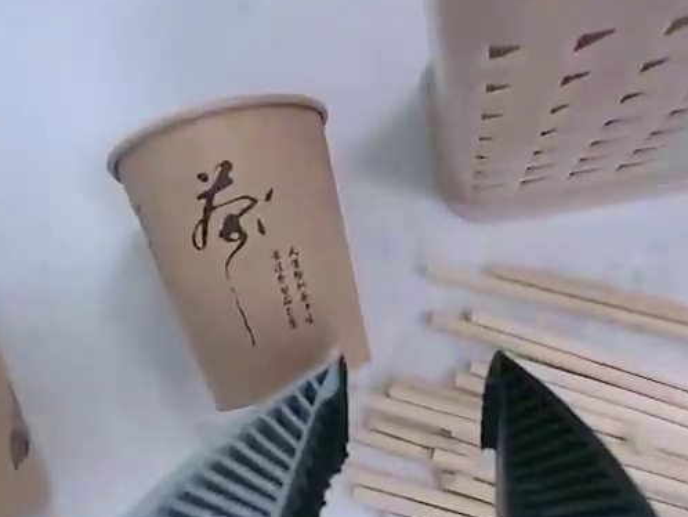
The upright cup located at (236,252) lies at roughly 18 centimetres from the camera.
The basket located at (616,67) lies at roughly 12 centimetres from the camera.
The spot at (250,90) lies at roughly 26 centimetres from the camera.
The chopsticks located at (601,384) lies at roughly 22 centimetres from the camera.
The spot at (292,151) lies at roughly 18 centimetres from the camera.
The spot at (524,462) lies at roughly 10 centimetres from the camera.
